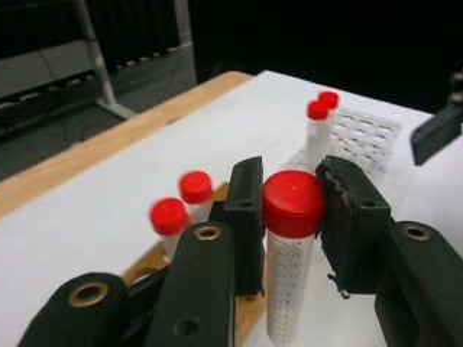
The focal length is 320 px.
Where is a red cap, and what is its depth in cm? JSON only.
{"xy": [294, 204], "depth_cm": 8.9}
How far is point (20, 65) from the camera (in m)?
1.41
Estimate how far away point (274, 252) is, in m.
0.10
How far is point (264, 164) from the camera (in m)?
0.43
